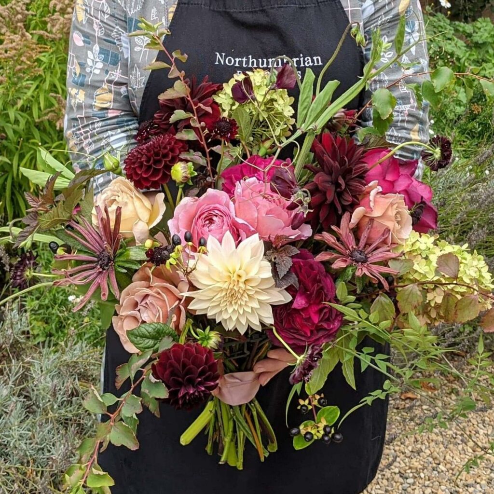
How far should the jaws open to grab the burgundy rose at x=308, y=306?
7.4 cm

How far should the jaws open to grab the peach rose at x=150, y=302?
9.5 cm

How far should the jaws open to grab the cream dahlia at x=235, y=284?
11.1 cm

